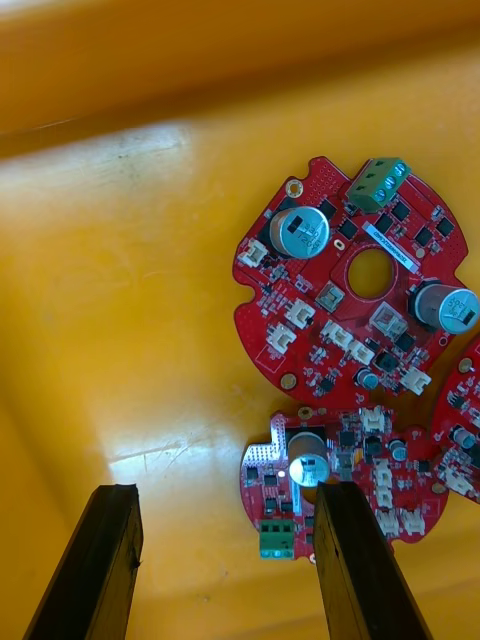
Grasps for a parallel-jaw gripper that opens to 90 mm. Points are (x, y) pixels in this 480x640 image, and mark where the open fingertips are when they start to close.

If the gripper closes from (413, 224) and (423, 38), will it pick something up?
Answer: No

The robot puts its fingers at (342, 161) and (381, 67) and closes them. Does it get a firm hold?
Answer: No

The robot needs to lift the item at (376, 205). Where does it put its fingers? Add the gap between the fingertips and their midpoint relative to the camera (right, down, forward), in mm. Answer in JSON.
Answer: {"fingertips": [[335, 156], [405, 211]], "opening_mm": 32, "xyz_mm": [48, -43, 133]}

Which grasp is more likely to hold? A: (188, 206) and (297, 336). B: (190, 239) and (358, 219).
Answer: B

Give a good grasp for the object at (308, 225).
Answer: [[266, 178], [286, 291]]

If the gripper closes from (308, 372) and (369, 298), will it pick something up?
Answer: Yes

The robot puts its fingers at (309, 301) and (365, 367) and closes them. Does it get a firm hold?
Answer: No

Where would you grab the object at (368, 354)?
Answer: [[321, 371], [368, 310]]

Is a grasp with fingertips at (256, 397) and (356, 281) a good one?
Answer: No

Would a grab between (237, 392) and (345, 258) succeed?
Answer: Yes

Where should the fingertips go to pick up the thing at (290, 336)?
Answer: [[260, 369], [321, 282]]

